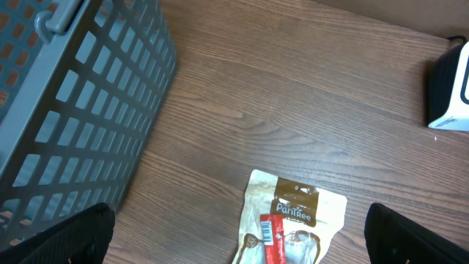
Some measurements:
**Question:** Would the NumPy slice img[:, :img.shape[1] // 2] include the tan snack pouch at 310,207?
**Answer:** no

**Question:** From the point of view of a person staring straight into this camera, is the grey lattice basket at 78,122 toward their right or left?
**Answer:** right

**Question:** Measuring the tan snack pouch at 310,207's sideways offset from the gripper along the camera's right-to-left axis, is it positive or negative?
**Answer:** negative

